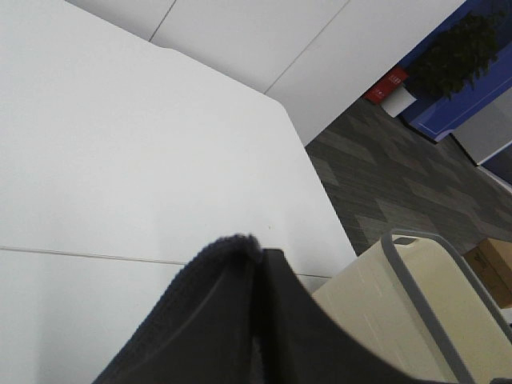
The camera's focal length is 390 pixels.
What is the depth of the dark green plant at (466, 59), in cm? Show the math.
Physical size ≈ 83.1 cm
Edge pixels: (439, 34), (483, 75)
Size in the image = √((483 - 439)² + (75 - 34)²) = 60 px
Distance from the camera = focal length · physical size / size in the image = 390 · 83.1 / 60 = 540.1 cm
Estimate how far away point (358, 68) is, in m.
1.301
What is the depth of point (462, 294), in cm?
69.6
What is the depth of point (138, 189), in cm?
60.2
